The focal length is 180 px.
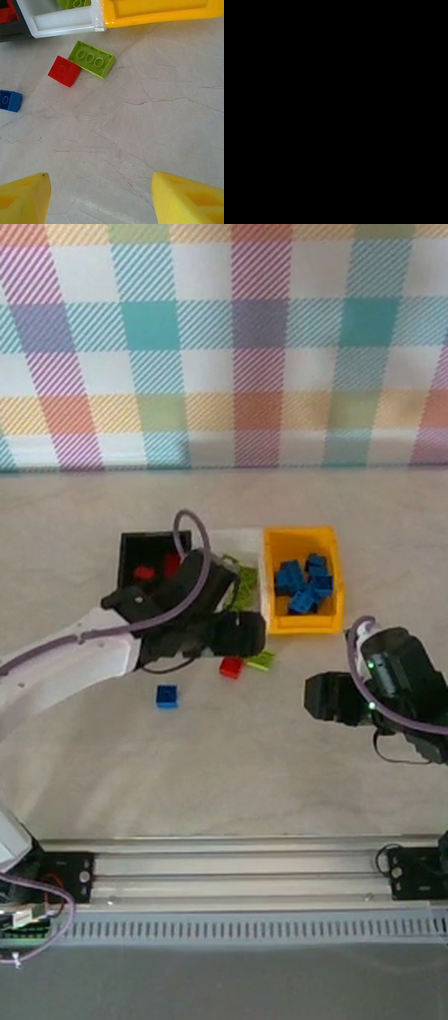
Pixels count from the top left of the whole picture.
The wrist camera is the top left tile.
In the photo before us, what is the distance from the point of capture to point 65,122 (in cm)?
25.2

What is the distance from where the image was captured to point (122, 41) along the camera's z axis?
0.24m

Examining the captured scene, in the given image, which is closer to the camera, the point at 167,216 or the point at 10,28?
the point at 167,216

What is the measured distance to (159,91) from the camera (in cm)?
21.1

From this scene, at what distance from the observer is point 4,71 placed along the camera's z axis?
0.33 m

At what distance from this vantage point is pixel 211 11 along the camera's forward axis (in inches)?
6.76

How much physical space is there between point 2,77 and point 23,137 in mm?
131

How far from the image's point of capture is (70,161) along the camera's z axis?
0.24 metres

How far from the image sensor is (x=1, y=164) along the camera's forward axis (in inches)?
11.30

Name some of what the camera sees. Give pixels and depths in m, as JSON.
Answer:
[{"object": "blue brick", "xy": [8, 101], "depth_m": 0.276}, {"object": "red brick", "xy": [64, 71], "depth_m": 0.241}, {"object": "lime brick", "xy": [91, 59], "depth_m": 0.244}]

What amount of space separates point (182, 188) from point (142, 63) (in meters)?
0.17

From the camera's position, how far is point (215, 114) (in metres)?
0.19

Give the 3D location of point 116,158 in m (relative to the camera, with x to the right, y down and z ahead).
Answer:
(0.005, 0.054, 0.216)

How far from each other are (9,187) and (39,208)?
16 millimetres

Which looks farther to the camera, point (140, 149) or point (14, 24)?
point (14, 24)

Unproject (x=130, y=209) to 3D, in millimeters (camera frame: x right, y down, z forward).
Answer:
(20, 106, 200)

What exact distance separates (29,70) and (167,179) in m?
0.29
